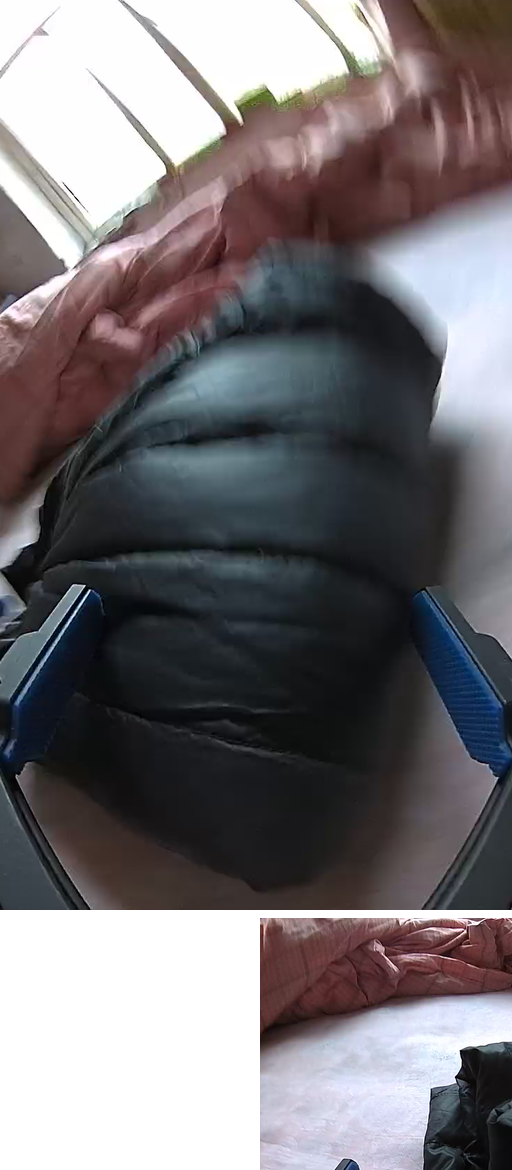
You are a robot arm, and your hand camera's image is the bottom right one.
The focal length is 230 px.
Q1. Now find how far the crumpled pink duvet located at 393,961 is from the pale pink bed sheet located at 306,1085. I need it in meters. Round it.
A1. 0.37

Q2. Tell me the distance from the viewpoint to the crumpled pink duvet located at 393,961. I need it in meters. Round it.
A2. 0.52

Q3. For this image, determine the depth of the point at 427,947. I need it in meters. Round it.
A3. 0.58

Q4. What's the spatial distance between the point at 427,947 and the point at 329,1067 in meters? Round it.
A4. 0.44

